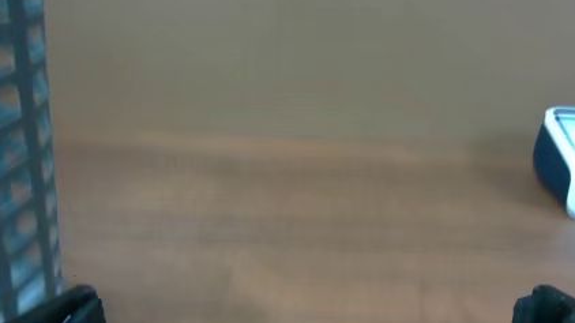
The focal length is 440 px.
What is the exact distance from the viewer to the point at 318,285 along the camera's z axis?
1.235ft

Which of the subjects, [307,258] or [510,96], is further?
[510,96]

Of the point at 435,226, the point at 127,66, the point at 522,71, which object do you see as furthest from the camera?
the point at 127,66

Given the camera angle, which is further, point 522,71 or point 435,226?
point 522,71

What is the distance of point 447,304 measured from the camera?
0.36m

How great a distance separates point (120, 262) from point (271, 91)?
0.31m

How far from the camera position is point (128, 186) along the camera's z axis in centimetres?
51.4

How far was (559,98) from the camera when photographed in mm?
578

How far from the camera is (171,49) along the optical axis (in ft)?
1.98

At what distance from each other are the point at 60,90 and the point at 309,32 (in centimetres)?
36.3

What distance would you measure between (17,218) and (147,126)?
440 mm

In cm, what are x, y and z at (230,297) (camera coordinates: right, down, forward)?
(-4.5, 11.0, 36.3)

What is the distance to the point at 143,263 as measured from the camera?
39.8cm

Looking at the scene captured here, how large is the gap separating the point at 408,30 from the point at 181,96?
1.053 ft

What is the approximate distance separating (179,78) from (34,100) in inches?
15.96

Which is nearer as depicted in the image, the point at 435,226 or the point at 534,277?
the point at 534,277

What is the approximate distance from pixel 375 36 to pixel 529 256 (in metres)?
0.32

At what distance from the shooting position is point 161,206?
478 mm

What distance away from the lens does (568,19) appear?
53.3cm

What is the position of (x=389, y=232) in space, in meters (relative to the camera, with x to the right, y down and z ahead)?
(0.104, 0.072, 0.447)

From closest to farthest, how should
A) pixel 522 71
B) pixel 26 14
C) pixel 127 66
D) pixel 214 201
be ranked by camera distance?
pixel 26 14 → pixel 214 201 → pixel 522 71 → pixel 127 66

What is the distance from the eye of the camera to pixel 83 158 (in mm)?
568

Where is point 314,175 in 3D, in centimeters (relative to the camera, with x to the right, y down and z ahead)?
(3.4, 1.7, 54.7)
